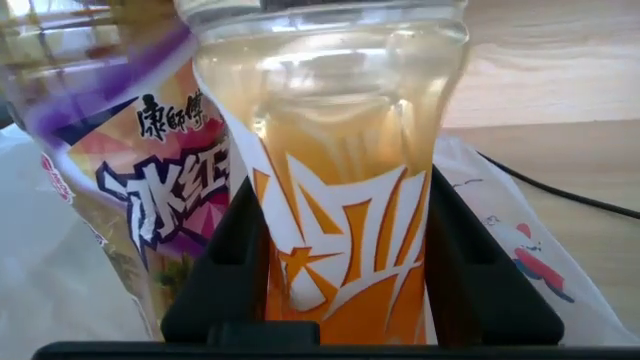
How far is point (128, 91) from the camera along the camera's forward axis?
0.270ft

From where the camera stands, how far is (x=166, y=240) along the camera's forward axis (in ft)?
0.337

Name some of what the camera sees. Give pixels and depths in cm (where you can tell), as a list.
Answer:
- tea bottle (119, 190): 9.0 cm
- orange bottle (340, 200)

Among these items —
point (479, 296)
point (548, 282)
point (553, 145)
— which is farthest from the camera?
point (553, 145)

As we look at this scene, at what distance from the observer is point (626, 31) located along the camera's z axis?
1.096 ft

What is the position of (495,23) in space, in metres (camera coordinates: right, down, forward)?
(0.198, -0.176, 0.358)

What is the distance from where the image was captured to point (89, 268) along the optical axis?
0.507ft

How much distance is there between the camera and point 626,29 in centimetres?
33.3

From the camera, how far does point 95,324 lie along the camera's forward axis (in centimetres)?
15.1

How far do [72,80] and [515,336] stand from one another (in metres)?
0.111

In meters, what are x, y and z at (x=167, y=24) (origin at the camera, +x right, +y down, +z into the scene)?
(-0.039, -0.041, 0.085)

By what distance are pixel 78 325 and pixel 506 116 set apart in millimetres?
447

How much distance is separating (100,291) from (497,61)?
0.426 metres

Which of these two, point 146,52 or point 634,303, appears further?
point 634,303

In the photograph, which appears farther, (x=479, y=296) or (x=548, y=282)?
(x=548, y=282)

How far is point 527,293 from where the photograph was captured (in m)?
0.071

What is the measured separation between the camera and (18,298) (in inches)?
5.18

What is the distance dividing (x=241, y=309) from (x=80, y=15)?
0.076 m
